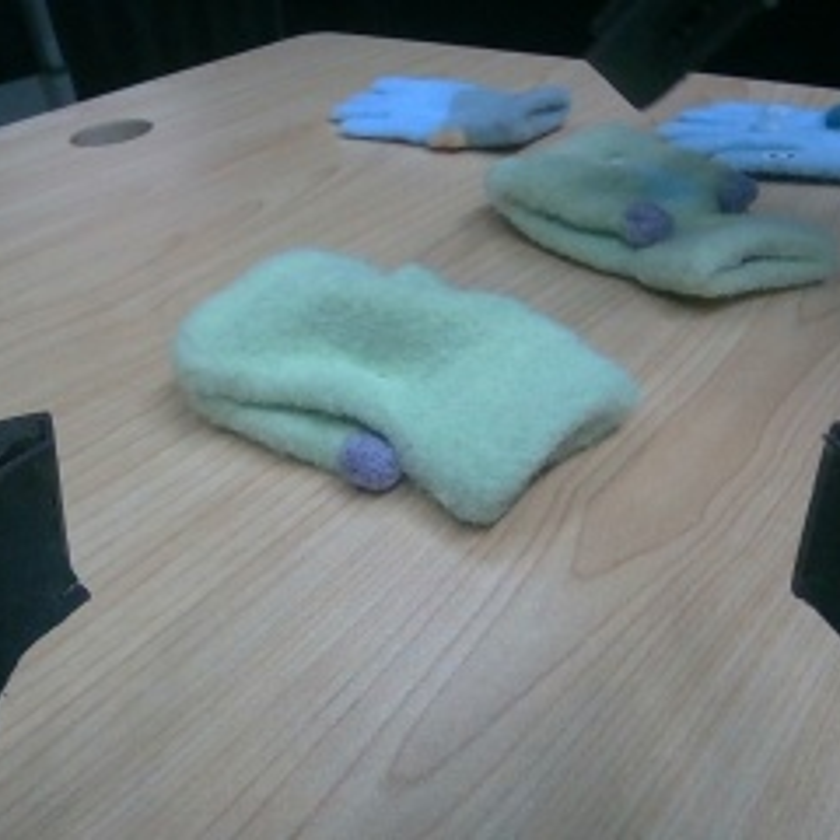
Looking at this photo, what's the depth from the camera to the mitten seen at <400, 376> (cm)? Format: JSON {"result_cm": 19.4}
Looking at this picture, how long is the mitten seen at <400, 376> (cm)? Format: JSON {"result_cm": 10.9}
